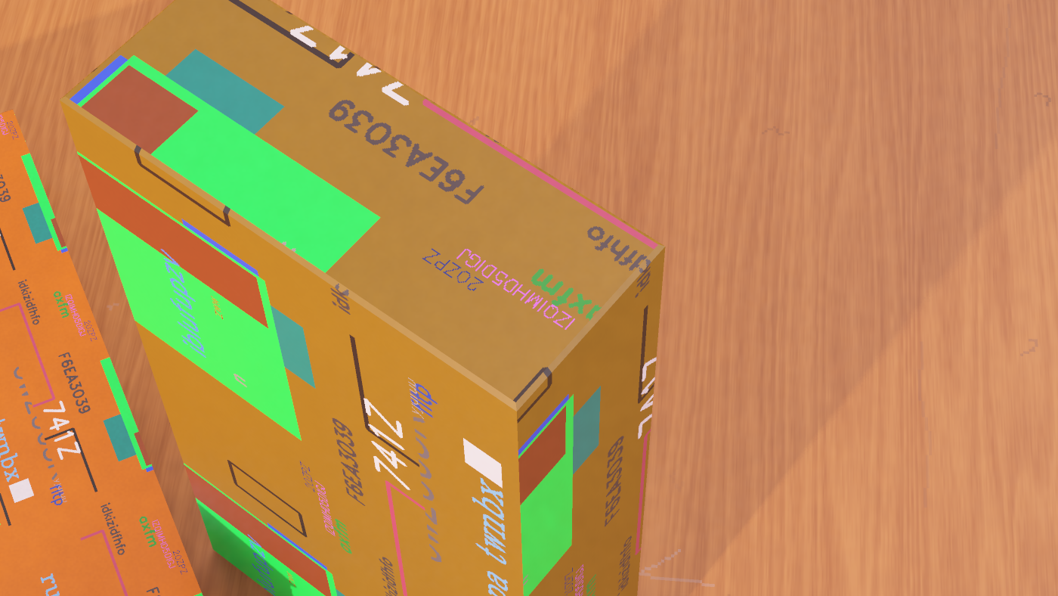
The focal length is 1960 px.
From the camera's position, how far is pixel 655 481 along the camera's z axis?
48.5 cm

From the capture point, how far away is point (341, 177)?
1.047 ft

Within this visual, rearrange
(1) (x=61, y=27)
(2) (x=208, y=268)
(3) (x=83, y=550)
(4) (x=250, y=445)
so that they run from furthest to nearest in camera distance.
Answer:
(1) (x=61, y=27), (3) (x=83, y=550), (4) (x=250, y=445), (2) (x=208, y=268)

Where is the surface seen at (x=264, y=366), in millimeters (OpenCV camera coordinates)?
(-48, 12, 357)

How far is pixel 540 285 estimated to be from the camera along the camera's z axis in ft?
1.008

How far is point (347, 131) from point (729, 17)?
10.38 inches

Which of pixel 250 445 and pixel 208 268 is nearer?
pixel 208 268

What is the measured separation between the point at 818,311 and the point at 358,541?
167mm

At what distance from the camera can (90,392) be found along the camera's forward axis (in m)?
0.468

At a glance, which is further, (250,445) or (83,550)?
(83,550)

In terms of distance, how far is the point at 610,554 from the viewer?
0.387 metres

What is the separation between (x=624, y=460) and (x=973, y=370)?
0.172 meters

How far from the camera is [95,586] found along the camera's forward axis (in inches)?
17.33

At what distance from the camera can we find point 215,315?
35.5cm

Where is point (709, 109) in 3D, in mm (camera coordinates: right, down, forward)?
(51, -53, 549)

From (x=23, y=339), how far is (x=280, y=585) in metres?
0.088

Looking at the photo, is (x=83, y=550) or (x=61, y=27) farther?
(x=61, y=27)

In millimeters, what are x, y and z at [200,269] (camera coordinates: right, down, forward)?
(-58, -5, 343)

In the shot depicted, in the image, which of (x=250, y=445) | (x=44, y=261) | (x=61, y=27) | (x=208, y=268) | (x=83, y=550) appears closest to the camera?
(x=208, y=268)

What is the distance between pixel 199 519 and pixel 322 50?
0.598ft

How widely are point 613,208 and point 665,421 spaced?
0.067 m

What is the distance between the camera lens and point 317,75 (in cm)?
33.1

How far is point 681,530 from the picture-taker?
478 mm
